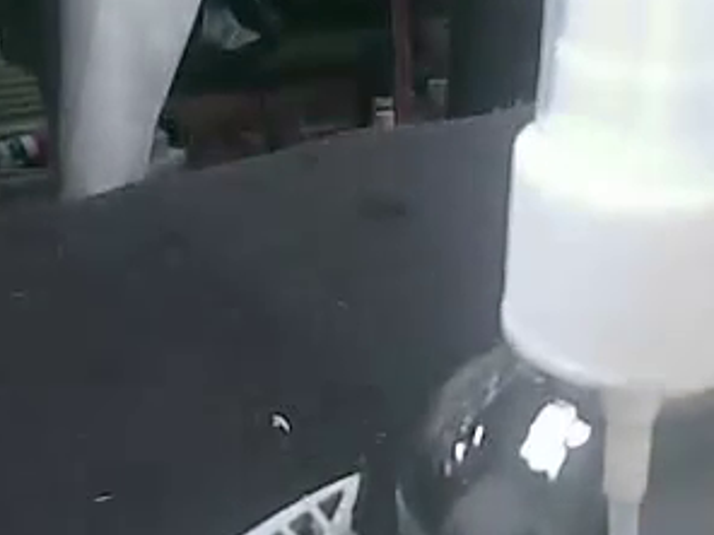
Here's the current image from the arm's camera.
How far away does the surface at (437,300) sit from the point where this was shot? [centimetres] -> 31.9 centimetres
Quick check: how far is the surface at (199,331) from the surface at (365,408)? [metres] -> 0.059 metres
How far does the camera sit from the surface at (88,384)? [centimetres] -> 28.3 centimetres
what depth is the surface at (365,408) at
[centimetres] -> 27.0 centimetres
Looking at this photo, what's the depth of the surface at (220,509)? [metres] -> 0.239 metres
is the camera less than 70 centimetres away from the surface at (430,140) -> yes
